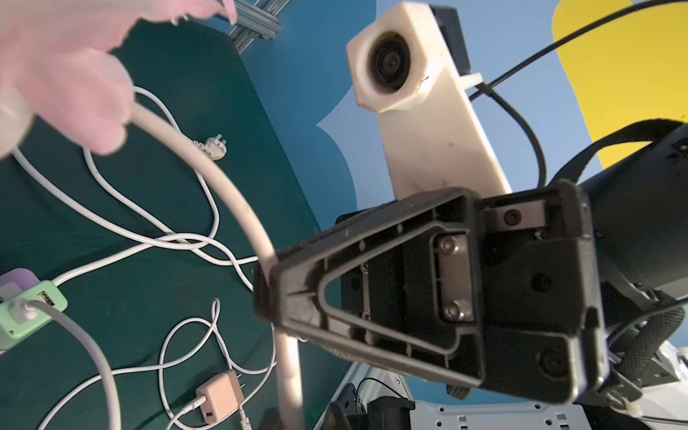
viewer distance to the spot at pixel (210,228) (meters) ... 0.448
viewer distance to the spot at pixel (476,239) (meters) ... 0.128
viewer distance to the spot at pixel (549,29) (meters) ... 0.558
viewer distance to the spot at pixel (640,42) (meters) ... 0.527
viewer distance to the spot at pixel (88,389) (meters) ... 0.261
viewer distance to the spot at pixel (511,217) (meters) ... 0.131
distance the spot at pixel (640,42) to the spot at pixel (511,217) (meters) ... 0.579
